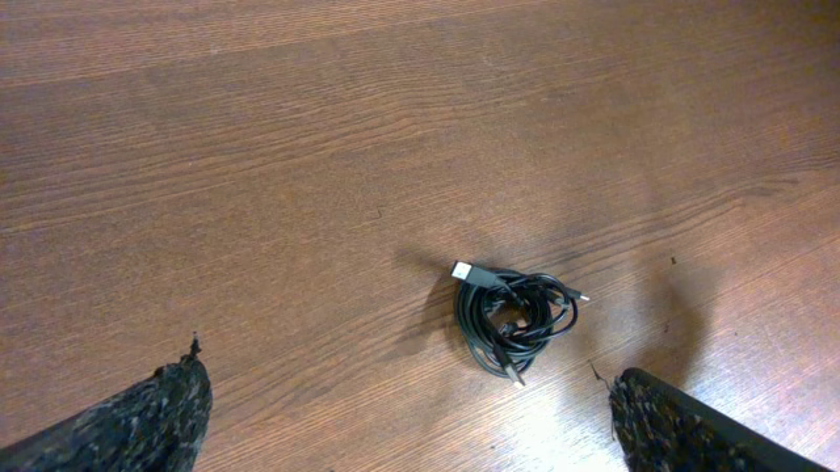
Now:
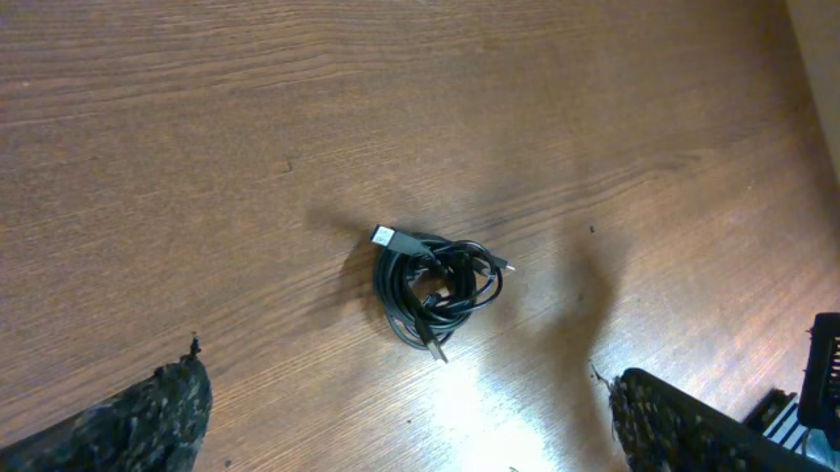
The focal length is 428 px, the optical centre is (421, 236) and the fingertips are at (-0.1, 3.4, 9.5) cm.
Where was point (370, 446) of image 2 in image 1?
[457, 468]
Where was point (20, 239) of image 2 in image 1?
[183, 279]
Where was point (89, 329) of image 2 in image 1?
[228, 351]
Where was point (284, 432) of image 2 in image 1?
[378, 448]
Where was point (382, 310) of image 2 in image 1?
[463, 339]
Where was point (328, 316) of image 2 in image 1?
[415, 344]
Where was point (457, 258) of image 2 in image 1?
[531, 290]
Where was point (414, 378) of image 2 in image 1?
[495, 405]
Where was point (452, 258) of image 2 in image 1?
[526, 290]
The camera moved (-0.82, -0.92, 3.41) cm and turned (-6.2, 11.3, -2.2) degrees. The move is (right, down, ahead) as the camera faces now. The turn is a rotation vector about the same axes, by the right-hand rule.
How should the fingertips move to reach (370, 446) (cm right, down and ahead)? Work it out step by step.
Match in image 1: (457, 468)
Lens distortion: small
With the camera's turn undone = (457, 468) rotated by (6.2, -11.3, 2.2) degrees = (365, 412)
Shift in y = 412 - 446 = -34 px
Pixels from centre = 412 - 236 = 176 px
Depth = (focal length * move down - pixels from centre * move ahead) / shift = (428 * (-0.92) - 176 * 3.41) / (-34) = (-393.76 - 600.16) / (-34) = -993.92 / (-34) = 29.2 cm
Right of the camera = (x - centre x) * depth / focal length = (370 - 421) * 29.2 / 428 = -3.5 cm
Down from the camera = (y - centre y) * depth / focal length = (446 - 236) * 29.2 / 428 = 14.3 cm
Offset = (right, down, depth) - fingertips = (-3.5, 14.3, 29.2) - (-0.1, 3.4, 9.5) = (-3.4, 10.9, 19.7) cm
Between the fingers? no
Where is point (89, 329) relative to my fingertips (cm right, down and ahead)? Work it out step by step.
Match in image 1: (228, 351)
Lens distortion: small, but the parallax is too slight for a reliable depth
Depth by eye ≈ 23.2 cm
Right of the camera ≈ -18.2 cm
Down from the camera ≈ 5.1 cm
Offset = (right, down, depth) - fingertips = (-18.2, 5.1, 23.2) - (-0.1, 3.4, 9.5) = (-18.1, 1.7, 13.7) cm
Between the fingers? no
